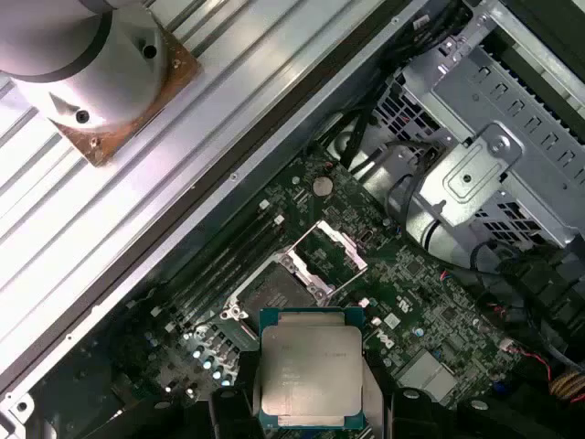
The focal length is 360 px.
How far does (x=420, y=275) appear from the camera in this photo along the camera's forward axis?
0.369 meters

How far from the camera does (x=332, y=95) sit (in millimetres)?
231

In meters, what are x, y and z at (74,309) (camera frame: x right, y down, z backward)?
(-0.131, 0.052, -0.218)

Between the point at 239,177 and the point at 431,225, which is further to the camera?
the point at 431,225

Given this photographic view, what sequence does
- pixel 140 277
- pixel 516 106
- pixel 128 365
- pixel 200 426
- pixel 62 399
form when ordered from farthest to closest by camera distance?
pixel 128 365 → pixel 516 106 → pixel 62 399 → pixel 140 277 → pixel 200 426

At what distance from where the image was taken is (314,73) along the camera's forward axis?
0.224 m

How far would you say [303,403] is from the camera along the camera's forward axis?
0.153 metres

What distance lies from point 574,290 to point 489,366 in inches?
4.68

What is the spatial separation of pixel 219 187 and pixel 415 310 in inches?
9.76

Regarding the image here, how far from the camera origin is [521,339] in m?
0.346

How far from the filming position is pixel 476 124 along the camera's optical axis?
0.288 meters

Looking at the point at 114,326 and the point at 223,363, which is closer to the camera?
the point at 114,326

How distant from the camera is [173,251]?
240 mm

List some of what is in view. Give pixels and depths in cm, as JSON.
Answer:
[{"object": "motherboard", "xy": [411, 275], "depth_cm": 36.8}, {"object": "open socket", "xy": [275, 294], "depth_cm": 36.5}]

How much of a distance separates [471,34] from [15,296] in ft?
1.146

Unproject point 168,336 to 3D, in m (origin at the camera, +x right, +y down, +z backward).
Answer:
(-0.123, 0.113, -0.363)

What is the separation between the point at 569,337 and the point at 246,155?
303 millimetres

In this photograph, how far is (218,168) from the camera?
22.3 cm
